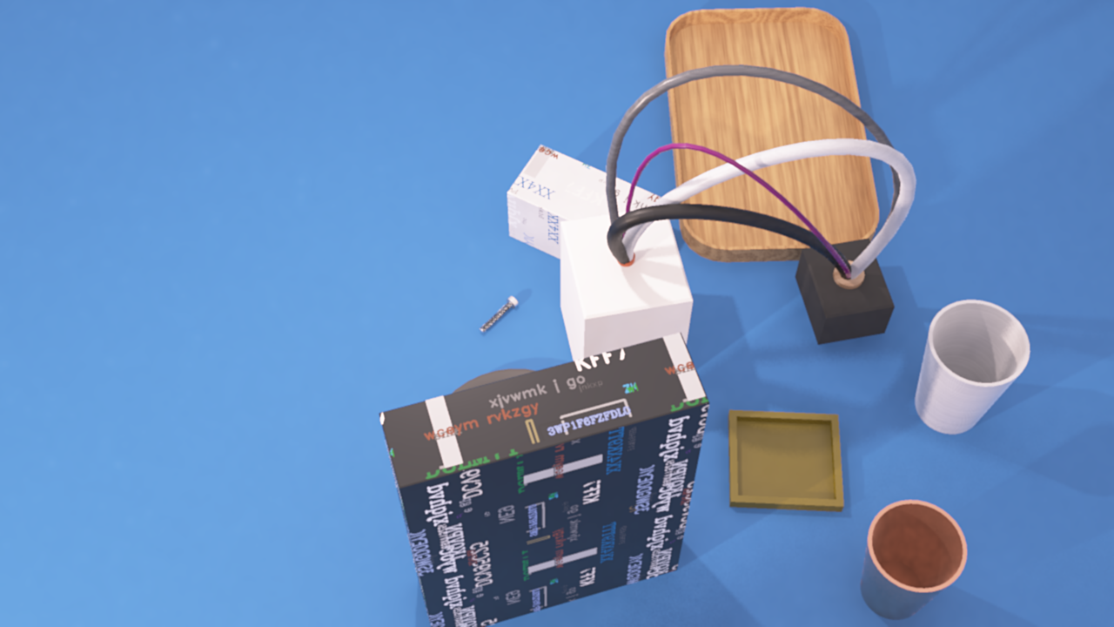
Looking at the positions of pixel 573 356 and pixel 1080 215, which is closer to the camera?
pixel 573 356

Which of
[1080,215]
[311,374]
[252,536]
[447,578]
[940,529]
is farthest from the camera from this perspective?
[1080,215]

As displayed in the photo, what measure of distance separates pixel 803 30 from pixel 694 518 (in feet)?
1.88

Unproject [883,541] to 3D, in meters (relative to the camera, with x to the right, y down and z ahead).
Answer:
(0.267, 0.186, 1.160)

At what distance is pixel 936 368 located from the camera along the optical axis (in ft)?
3.85

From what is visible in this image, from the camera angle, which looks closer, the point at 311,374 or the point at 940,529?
the point at 940,529

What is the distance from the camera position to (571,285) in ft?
3.97

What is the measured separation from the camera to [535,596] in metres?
1.14

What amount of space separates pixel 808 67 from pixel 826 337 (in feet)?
1.09

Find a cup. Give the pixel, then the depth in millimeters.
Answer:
[910,558], 1179 millimeters

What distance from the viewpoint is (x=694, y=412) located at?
938mm

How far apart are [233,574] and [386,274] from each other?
0.32m

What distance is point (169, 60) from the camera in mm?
1484

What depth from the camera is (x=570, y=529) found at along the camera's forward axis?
3.424 feet

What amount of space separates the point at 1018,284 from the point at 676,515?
464 millimetres

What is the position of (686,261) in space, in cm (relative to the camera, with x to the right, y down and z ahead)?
(12.3, -4.9, 135.2)

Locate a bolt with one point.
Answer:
[499, 313]

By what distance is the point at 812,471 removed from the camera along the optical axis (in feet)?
4.05

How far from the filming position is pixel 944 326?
1215mm
